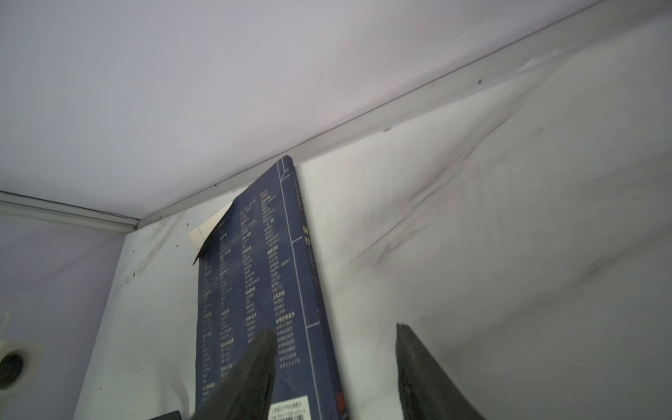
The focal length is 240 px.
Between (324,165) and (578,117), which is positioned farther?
(324,165)

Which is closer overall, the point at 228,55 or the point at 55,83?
the point at 228,55

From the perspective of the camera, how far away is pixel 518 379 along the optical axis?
0.266 ft

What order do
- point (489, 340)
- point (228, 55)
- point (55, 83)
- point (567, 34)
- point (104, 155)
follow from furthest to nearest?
point (104, 155) → point (55, 83) → point (228, 55) → point (567, 34) → point (489, 340)

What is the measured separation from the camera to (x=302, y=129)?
21.7cm

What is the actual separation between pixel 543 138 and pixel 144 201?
1.763ft

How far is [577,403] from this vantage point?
7.2 centimetres

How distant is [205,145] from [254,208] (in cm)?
10.5

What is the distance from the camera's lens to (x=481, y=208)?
101mm

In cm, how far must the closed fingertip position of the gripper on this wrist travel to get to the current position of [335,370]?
4.1

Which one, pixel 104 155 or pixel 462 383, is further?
pixel 104 155

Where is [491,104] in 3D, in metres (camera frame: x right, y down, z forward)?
(0.074, -0.043, 0.110)

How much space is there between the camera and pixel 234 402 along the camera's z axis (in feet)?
0.197

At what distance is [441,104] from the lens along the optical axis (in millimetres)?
129

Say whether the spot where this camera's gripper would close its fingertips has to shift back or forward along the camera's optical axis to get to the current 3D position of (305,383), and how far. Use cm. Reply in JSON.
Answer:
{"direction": "forward", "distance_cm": 3.0}

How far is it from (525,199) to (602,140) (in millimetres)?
29

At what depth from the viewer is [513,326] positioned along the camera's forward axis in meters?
0.085

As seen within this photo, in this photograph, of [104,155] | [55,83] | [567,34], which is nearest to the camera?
[567,34]

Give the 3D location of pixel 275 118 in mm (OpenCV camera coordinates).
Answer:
(-49, -70, 206)

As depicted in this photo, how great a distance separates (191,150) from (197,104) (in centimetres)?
8.3

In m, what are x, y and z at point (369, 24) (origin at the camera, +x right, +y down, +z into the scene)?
(0.020, -0.092, 0.129)

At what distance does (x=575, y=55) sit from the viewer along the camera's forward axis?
9.5cm

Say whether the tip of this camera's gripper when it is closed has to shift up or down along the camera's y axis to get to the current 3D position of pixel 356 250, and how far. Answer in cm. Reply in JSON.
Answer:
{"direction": "up", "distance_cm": 2.5}

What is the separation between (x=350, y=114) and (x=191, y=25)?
0.115 meters

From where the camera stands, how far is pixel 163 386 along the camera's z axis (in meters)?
0.232

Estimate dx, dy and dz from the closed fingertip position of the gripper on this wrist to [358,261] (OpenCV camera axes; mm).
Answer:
(16, -20, 39)

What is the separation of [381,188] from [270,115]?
122mm
